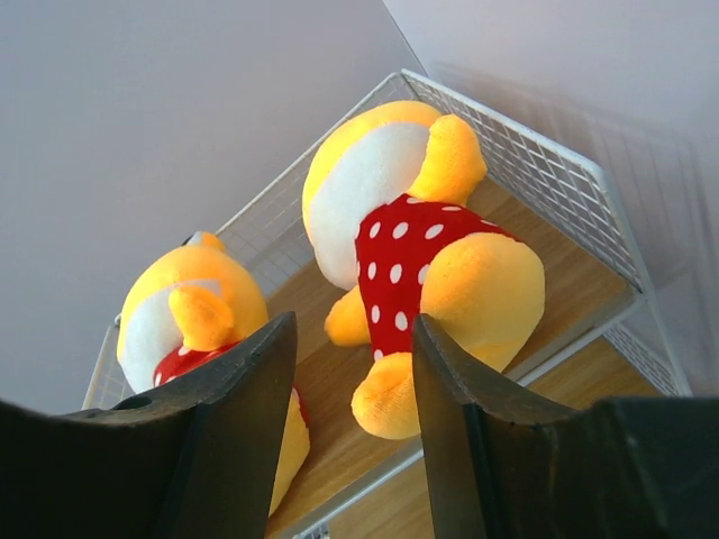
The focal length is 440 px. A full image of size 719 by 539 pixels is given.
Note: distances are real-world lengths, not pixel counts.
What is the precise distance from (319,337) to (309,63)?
192 millimetres

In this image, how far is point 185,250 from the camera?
10.36 inches

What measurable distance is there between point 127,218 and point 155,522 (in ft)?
1.094

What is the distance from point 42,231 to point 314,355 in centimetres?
23.8

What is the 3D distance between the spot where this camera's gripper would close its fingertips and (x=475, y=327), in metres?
0.042

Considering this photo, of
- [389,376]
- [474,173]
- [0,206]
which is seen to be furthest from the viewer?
[0,206]

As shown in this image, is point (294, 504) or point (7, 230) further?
point (7, 230)

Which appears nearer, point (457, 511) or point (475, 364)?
point (457, 511)

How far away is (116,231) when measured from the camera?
13.73 inches

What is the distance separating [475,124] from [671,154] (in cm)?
9.5

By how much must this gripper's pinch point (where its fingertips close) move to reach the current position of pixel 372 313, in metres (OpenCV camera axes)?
(0.007, 0.003, 0.054)

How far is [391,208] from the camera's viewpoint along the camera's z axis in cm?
20.9

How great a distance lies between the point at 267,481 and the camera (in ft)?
0.357

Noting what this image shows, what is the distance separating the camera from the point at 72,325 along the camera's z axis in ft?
1.261

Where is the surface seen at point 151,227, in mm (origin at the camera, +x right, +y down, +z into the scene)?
(-174, -32, 352)

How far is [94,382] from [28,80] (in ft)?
0.664

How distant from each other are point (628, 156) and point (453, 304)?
0.362ft

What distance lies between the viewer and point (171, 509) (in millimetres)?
63

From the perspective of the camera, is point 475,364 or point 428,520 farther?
point 428,520

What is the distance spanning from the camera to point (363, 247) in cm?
21.4

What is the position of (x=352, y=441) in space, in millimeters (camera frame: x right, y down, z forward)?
(-8, 89, 223)

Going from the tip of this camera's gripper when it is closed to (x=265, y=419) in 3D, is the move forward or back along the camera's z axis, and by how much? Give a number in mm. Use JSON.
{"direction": "back", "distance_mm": 43}

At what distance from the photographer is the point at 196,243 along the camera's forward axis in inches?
11.51

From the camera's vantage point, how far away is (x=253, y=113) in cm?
32.2

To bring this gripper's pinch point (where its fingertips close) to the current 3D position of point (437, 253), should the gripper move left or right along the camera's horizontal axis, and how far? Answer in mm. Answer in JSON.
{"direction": "right", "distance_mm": 32}

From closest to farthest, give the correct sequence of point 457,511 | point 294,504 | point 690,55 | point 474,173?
1. point 457,511
2. point 690,55
3. point 474,173
4. point 294,504

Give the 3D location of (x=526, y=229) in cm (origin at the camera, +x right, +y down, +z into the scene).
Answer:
(8.6, -2.0, 24.0)
